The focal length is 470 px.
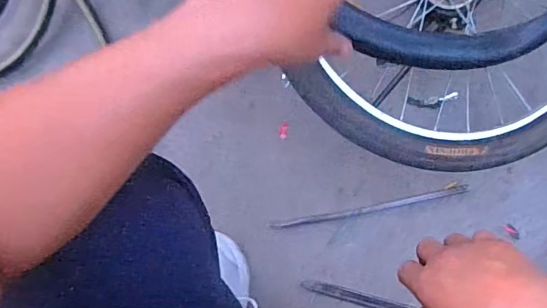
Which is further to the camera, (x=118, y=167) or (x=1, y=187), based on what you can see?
(x=118, y=167)

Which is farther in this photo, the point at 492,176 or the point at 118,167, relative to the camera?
the point at 492,176

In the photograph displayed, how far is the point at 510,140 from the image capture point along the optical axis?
1.728 feet

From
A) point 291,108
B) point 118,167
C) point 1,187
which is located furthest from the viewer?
point 291,108

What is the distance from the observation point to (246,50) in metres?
0.311

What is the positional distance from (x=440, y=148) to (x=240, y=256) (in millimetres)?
343

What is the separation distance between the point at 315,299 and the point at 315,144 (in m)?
0.233

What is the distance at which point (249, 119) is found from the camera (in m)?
0.760

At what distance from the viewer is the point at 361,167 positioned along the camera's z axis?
69.6 cm

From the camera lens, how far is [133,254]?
37.8 cm

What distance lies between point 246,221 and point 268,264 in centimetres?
7.2

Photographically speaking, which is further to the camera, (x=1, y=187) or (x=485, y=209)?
(x=485, y=209)

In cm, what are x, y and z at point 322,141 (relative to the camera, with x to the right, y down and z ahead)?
(7.8, -1.8, 72.5)

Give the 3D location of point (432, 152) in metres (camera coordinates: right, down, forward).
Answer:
(0.185, -0.002, 0.527)

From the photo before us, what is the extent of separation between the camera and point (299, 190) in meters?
0.723

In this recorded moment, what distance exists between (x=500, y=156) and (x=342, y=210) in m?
0.255

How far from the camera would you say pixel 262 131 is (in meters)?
0.753

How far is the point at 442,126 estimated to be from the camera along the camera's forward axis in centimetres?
66.9

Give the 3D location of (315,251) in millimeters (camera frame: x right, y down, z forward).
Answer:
(65, 147, 696)

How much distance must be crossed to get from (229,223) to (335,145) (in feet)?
0.648

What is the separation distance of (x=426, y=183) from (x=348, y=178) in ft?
0.389

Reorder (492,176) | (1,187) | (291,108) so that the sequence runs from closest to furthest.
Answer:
(1,187), (492,176), (291,108)

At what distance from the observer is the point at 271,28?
0.314m
